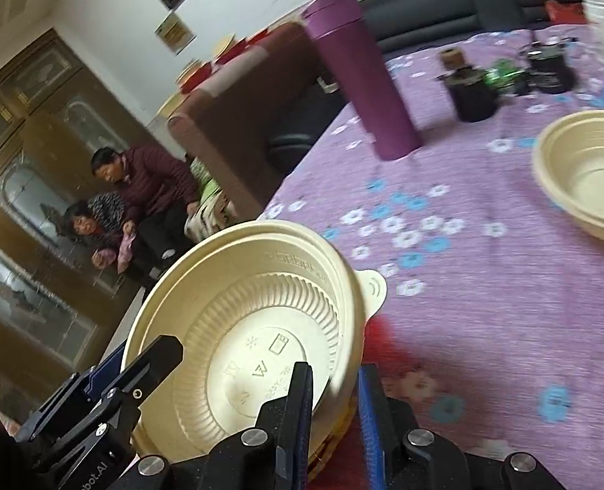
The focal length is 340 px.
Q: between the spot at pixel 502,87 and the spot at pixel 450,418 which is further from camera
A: The spot at pixel 502,87
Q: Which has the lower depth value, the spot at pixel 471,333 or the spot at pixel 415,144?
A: The spot at pixel 471,333
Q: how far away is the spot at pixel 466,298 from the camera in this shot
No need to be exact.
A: 23 centimeters
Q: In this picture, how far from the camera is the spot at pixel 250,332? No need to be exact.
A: 20 centimeters
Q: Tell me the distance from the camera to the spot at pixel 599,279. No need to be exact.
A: 17 centimeters
